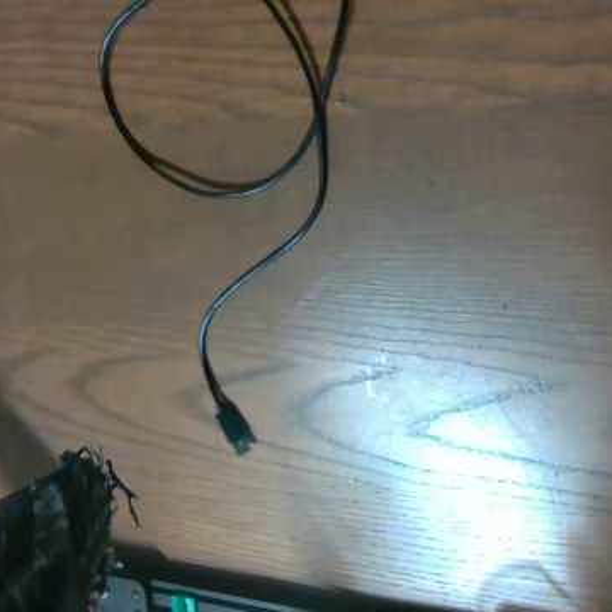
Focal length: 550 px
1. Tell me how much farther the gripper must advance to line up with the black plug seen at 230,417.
About 29.3 cm
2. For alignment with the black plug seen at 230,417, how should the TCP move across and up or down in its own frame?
11.5 cm left; 19.6 cm down
